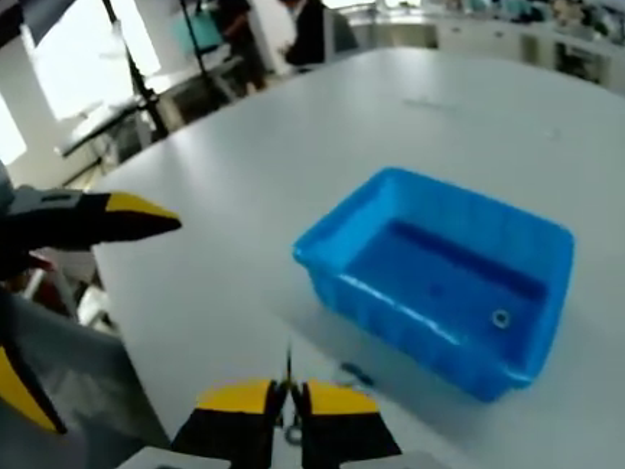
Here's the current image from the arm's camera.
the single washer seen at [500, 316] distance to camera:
7.2 inches
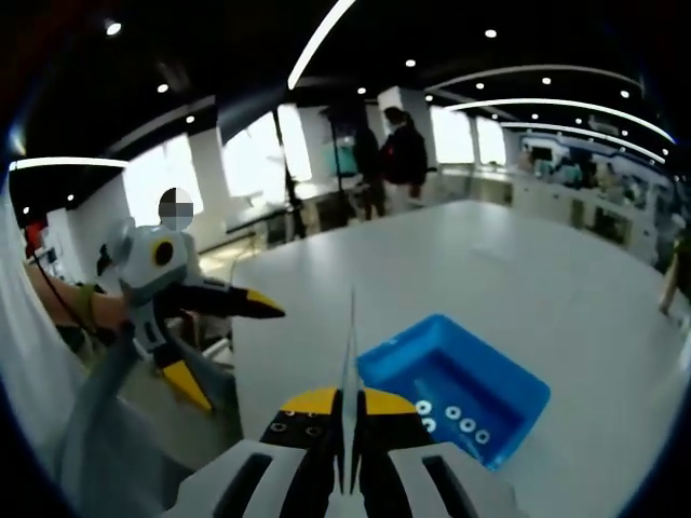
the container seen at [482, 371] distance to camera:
8.0 inches
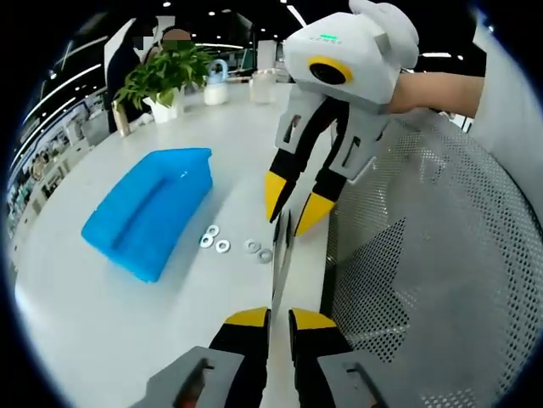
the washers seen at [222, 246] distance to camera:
6.8 inches
